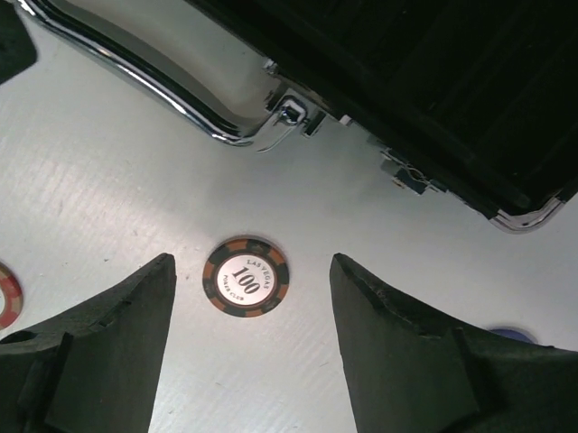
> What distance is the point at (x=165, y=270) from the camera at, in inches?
About 5.0 inches.
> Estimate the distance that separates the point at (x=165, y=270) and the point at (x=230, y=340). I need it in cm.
Looks like 8.0 centimeters.
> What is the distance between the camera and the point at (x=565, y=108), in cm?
About 14.4 centimeters.
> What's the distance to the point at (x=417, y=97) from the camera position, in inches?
Approximately 5.4 inches.
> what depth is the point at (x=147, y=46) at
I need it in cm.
Roughly 14.3 centimeters.
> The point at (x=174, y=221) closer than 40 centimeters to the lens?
yes
